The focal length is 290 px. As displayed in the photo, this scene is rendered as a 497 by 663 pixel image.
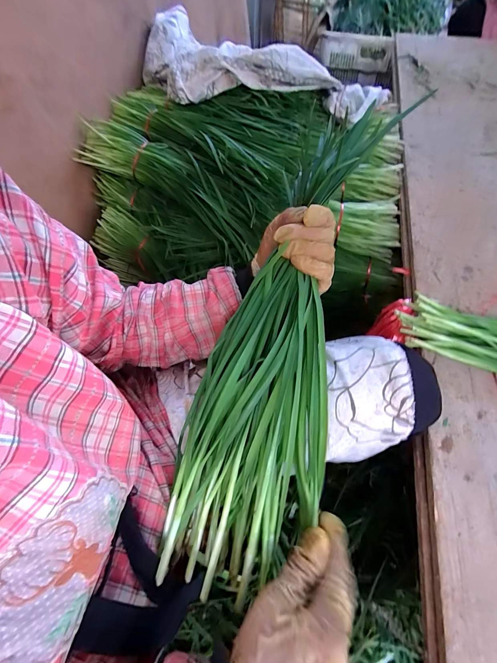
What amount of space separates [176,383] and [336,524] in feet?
0.73

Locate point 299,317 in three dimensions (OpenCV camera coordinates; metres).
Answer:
(0.047, -0.013, 0.270)

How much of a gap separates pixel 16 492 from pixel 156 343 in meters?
0.18

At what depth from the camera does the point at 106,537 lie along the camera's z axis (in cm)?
22.1

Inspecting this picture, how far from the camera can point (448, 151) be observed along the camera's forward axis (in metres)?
0.62

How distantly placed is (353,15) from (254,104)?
1097 millimetres

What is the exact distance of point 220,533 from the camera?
254 millimetres

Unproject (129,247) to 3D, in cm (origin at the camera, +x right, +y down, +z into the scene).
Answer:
(-25.8, -18.2, 63.2)

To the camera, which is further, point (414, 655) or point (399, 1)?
point (399, 1)

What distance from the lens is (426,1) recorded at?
3.966 ft

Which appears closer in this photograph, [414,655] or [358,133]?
[358,133]

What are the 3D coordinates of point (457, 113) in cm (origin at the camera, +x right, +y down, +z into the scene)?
(49.5, -51.4, 68.8)

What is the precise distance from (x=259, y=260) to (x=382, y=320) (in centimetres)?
23.4

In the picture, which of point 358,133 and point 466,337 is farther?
point 466,337

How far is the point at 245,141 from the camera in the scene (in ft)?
2.03

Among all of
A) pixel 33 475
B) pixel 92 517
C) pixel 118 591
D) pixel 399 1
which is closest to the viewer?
pixel 33 475

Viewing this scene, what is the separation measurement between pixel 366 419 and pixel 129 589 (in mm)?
263

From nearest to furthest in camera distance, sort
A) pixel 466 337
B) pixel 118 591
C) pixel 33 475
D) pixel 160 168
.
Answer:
pixel 33 475 → pixel 118 591 → pixel 466 337 → pixel 160 168

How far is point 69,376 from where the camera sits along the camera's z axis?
20.4cm

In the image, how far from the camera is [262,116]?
650mm

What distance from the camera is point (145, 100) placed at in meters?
0.68

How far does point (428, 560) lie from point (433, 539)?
0.02 meters

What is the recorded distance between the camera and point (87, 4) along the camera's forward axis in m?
0.57
